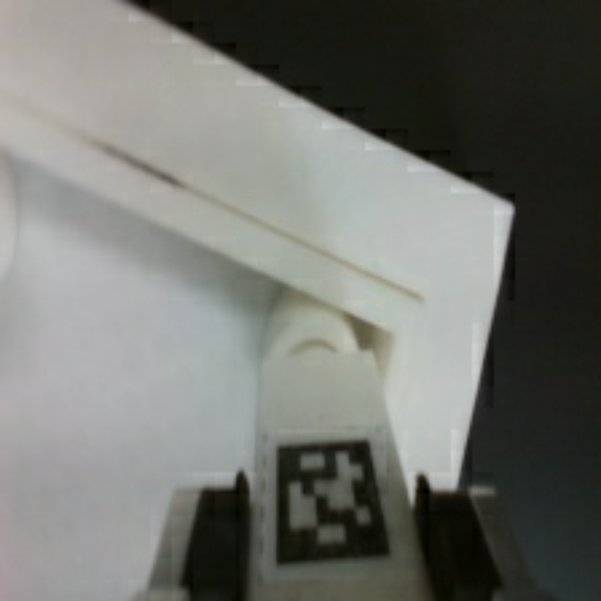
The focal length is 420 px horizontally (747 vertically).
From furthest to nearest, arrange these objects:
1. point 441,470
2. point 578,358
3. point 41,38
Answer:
point 578,358
point 441,470
point 41,38

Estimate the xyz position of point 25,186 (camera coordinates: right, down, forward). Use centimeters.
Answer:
(-9.1, -2.0, 13.8)

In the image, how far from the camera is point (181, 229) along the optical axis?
0.380 ft

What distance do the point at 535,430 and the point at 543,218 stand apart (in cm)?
4.6

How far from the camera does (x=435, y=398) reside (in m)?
0.126

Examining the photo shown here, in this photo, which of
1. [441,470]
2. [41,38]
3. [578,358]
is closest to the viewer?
[41,38]

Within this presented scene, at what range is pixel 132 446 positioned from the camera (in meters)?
0.154

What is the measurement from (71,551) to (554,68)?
0.647 ft

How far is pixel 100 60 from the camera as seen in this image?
10.8 cm

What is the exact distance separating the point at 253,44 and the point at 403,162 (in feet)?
0.179

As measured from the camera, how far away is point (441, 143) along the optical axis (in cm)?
14.4

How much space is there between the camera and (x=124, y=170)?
113 millimetres

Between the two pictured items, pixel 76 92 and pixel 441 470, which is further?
pixel 441 470

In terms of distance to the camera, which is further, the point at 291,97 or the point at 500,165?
the point at 500,165

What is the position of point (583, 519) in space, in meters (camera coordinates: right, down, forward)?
(0.110, 0.050, 0.168)

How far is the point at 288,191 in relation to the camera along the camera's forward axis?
0.115 meters

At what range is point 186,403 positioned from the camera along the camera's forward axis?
0.499ft

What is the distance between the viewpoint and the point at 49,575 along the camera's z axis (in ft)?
0.524

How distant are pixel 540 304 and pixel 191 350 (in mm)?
126

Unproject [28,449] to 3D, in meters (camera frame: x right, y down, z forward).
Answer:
(-0.099, 0.031, 0.152)

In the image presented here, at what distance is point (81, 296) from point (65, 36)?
55 mm
